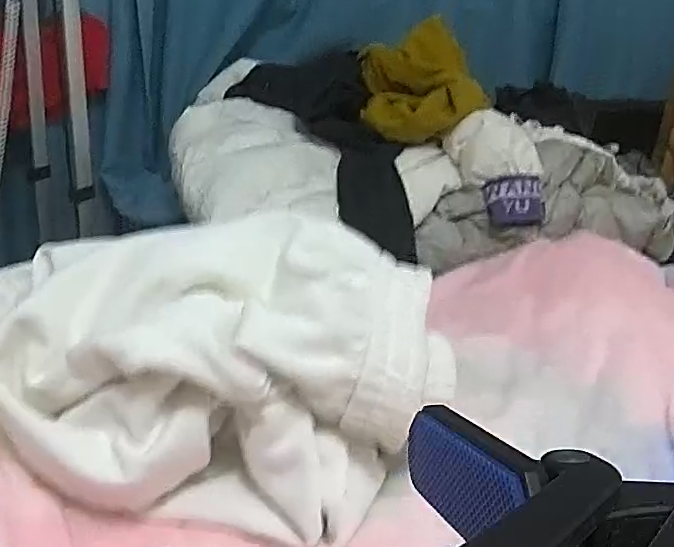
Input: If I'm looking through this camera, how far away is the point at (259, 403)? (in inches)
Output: 17.4 inches
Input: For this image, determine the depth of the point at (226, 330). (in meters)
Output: 0.441 meters
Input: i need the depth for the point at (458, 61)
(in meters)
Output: 1.377 meters
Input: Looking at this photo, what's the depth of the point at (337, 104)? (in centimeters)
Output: 133.6 centimeters
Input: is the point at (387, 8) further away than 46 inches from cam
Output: yes
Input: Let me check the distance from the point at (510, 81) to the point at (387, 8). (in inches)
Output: 13.2 inches
